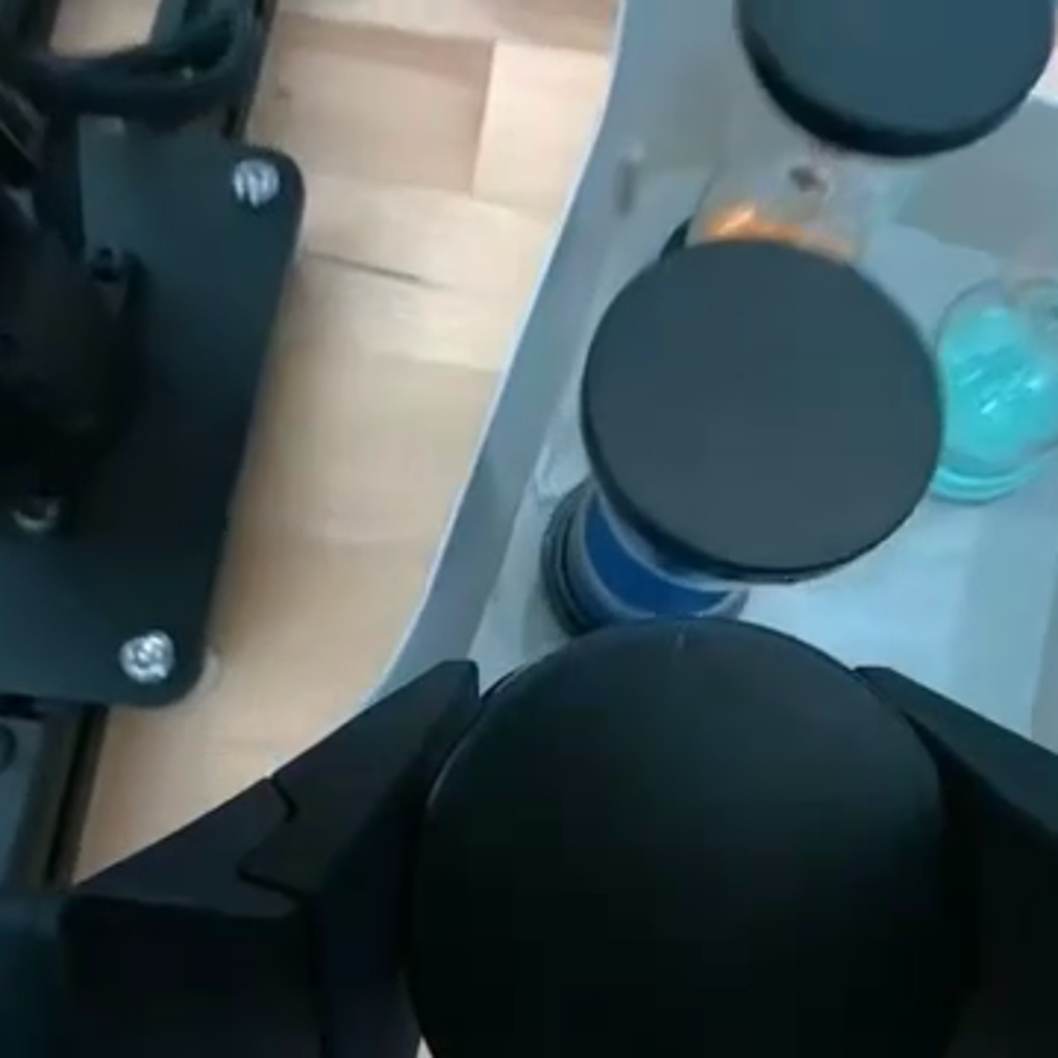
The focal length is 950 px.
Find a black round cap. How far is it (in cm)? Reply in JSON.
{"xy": [897, 74], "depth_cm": 13.4}
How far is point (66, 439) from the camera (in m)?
0.173
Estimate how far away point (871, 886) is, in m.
0.075
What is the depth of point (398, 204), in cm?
24.0
